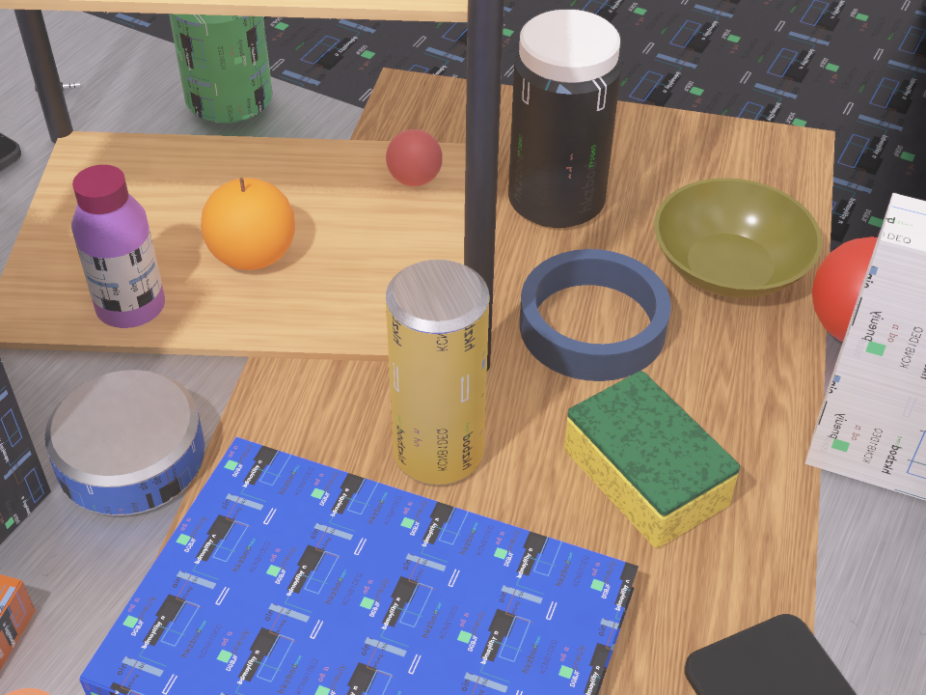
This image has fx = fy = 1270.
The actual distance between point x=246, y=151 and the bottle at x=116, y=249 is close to 20 cm.
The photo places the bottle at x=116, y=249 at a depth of 75 cm.
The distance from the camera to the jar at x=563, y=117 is 80 cm.
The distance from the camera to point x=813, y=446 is 73 cm.
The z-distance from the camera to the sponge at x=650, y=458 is 70 cm.
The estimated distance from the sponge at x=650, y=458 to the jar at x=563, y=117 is 24 cm.
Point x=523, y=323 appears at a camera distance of 80 cm.
